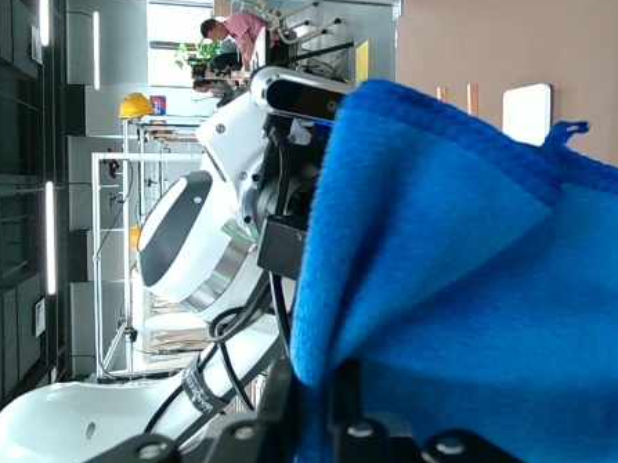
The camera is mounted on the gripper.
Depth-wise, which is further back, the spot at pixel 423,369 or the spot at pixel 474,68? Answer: spot at pixel 474,68
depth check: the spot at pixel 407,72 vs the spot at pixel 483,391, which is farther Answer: spot at pixel 407,72
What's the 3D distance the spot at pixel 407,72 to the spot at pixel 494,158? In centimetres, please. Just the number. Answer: 114.0
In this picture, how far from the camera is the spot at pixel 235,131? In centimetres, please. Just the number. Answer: 34.1
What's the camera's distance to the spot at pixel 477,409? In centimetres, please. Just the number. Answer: 16.4
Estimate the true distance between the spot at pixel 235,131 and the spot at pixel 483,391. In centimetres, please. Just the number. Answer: 23.2
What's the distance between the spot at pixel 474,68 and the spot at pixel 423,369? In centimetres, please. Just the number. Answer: 86.1
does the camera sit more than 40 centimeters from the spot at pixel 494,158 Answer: no
